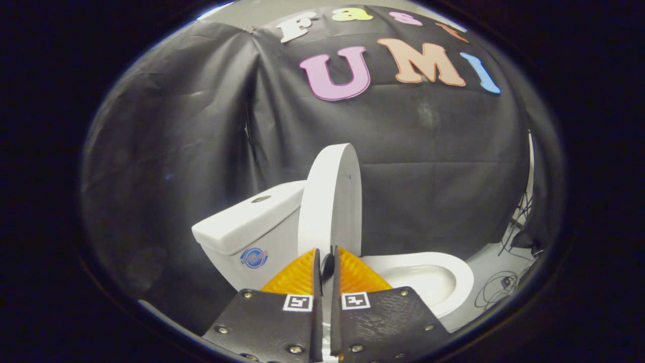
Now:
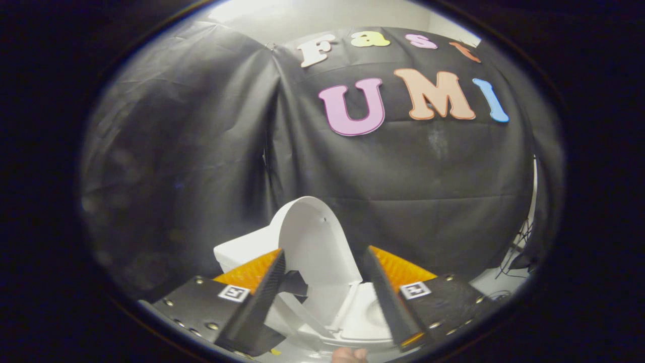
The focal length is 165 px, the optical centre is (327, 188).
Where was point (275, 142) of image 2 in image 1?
[256, 113]
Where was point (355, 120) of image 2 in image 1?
[339, 85]
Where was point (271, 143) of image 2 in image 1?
[252, 115]
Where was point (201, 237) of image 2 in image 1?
[188, 221]
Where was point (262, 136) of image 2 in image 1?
[242, 109]
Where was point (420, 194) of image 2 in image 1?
[413, 157]
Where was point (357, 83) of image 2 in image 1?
[339, 52]
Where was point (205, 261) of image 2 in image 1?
[193, 248]
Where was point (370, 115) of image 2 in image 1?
[355, 79]
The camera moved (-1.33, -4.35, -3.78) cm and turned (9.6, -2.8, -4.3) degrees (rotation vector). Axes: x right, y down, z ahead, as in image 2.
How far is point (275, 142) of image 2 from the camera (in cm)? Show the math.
Match in image 1: (256, 113)
Lens distortion: too large to triangulate
Depth ≈ 74.0 cm
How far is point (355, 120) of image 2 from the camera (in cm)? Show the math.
Match in image 1: (339, 85)
Lens distortion: too large to triangulate
Depth ≈ 71.2 cm
